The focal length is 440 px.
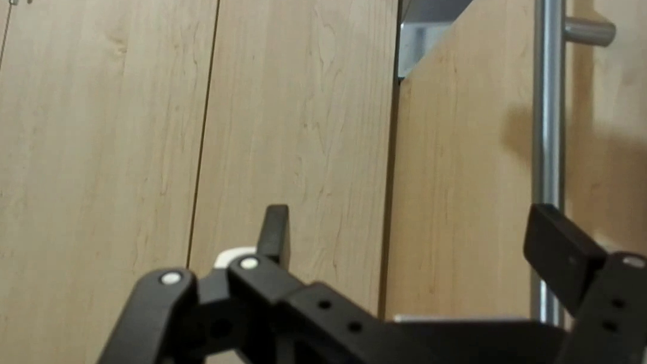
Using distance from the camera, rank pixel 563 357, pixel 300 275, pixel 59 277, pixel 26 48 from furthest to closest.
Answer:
pixel 26 48
pixel 59 277
pixel 300 275
pixel 563 357

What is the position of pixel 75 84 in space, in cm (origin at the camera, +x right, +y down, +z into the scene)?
(-38.0, -14.9, 67.7)

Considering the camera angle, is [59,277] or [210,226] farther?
[59,277]

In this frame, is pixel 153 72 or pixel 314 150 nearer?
pixel 314 150

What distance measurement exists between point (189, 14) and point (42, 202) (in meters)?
0.35

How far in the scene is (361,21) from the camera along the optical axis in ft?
1.80

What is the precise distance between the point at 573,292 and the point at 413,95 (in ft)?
1.18

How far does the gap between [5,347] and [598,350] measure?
0.79m

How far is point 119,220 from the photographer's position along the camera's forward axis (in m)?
0.61

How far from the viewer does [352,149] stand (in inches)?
20.73

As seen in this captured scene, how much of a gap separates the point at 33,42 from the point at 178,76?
0.962 feet

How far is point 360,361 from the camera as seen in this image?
0.246 feet

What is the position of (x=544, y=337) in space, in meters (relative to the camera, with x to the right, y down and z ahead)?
(0.046, 0.032, 0.090)

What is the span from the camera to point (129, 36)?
0.66 m

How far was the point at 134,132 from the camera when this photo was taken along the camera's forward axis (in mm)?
629

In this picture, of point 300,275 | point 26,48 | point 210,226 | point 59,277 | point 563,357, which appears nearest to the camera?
point 563,357

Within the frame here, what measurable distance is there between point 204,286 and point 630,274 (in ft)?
0.35

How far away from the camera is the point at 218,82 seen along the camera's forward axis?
599 millimetres

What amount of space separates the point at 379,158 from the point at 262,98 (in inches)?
6.93

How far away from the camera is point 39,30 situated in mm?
718

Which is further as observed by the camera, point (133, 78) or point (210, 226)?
point (133, 78)

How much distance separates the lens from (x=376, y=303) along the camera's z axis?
0.49 meters

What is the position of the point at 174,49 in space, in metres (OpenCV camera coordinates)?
(-0.212, -0.190, 0.630)
